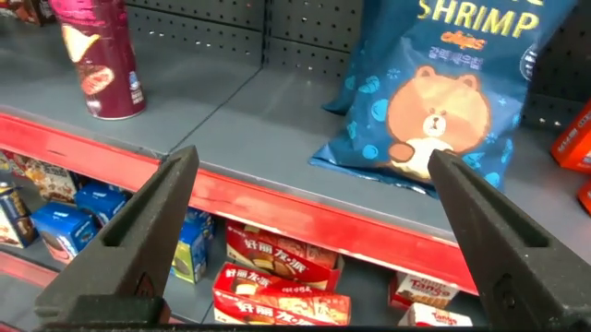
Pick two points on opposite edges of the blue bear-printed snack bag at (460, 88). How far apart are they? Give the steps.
Actual size: about 13.7 cm
Endpoints: (374, 54), (520, 112)
Apparent size = sqrt((520 - 374)^2 + (112 - 54)^2) = 157 px
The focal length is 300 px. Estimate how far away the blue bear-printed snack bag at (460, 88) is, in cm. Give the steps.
Depth = focal length * actual size / apparent size = 300 * 13.7 / 157 = 26.2 cm
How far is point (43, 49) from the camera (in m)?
0.48
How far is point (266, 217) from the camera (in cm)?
29.9
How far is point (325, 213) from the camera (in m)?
0.29
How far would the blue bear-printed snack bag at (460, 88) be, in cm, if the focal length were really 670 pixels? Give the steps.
Depth = focal length * actual size / apparent size = 670 * 13.7 / 157 = 58.5 cm
